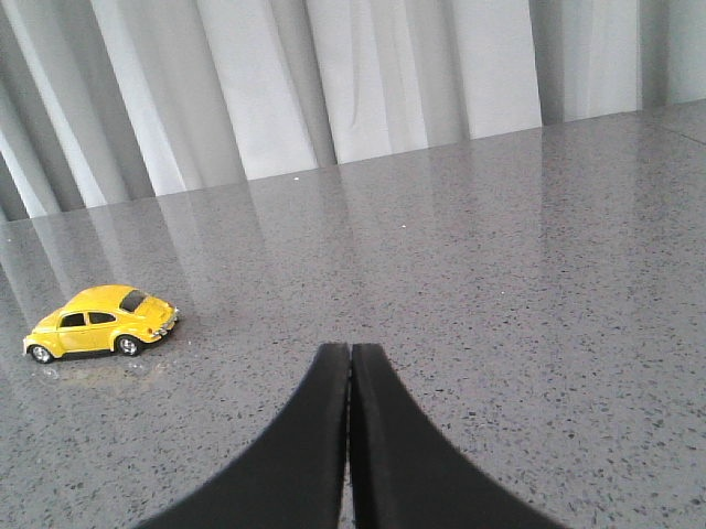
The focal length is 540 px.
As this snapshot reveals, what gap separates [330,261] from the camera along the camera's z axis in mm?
463

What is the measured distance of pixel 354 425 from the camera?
9.7cm

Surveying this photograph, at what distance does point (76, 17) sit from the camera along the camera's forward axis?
0.722 m

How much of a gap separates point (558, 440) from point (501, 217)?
25.9cm

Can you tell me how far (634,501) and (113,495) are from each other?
0.776 feet

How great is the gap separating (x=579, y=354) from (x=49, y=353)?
0.364 metres

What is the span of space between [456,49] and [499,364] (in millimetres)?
494

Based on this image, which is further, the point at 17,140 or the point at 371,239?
the point at 17,140

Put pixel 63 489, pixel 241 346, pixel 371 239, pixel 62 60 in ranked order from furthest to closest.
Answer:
pixel 62 60
pixel 371 239
pixel 241 346
pixel 63 489

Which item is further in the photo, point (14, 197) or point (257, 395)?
point (14, 197)

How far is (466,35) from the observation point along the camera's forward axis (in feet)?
2.165

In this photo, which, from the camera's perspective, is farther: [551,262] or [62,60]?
[62,60]

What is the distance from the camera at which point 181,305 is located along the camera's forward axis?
0.443 m

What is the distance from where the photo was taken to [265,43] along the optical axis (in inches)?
27.41

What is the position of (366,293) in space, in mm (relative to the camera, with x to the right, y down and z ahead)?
(7, 30, 400)

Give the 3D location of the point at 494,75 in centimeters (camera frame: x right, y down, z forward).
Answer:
(17.2, -22.3, 68.0)

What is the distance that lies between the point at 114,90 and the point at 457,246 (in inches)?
22.77

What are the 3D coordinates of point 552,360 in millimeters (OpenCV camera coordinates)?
(107, 59, 297)

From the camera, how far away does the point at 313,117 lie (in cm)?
74.9

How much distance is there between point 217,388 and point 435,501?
0.953 feet

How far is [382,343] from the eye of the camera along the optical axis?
341mm

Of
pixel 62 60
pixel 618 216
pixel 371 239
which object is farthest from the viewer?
pixel 62 60

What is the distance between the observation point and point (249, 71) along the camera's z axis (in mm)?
715
